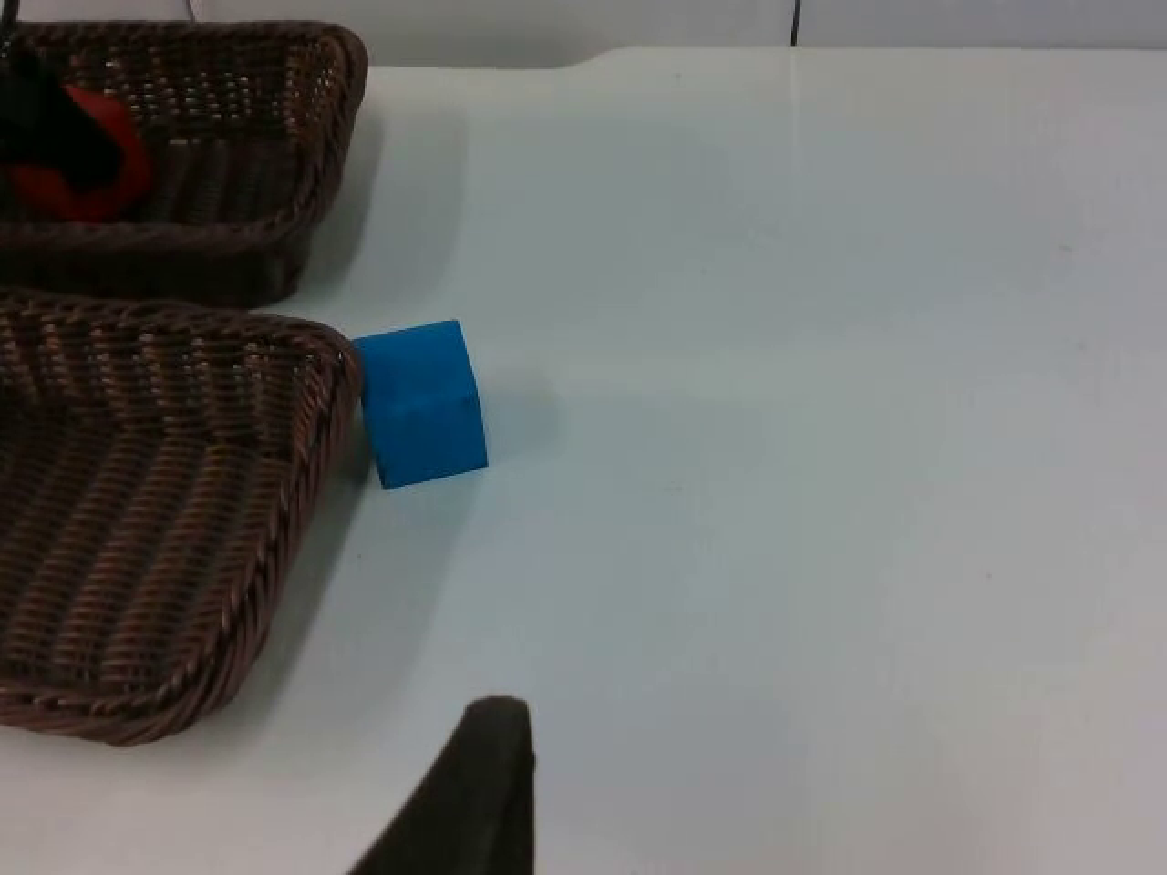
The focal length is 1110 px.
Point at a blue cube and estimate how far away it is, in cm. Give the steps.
Location: (423, 403)
Opposite edges: (406, 328), (435, 478)
Apparent span = √((435 - 406)² + (478 - 328)²) = 153 px
Real span ≈ 6.8 cm
Distance from the camera = focal length · real span / apparent span = 1110 · 6.8 / 153 = 49.3 cm
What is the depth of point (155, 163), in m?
0.631
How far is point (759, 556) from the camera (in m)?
0.469
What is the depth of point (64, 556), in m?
0.463
